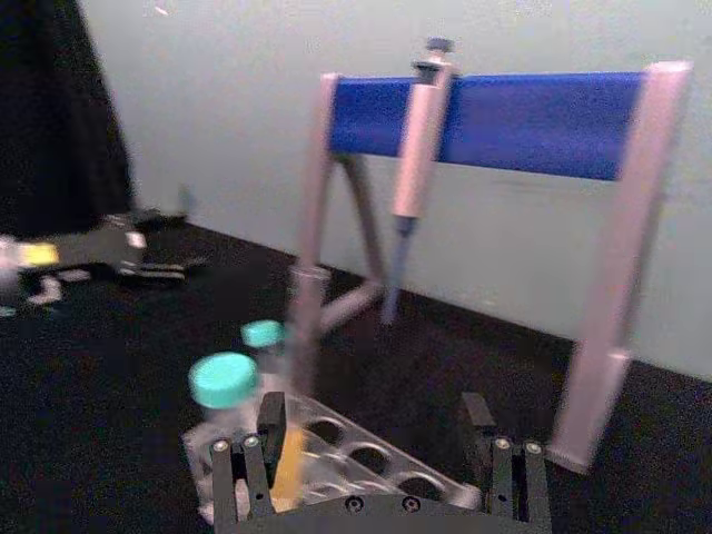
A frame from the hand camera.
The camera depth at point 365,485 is 29.2 cm.
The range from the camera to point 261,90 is 64.2 cm.
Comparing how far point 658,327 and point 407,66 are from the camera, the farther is point 407,66.
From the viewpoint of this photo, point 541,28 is 39.1 cm away.
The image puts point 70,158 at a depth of 92.7 cm.
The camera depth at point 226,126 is 72.3 cm.
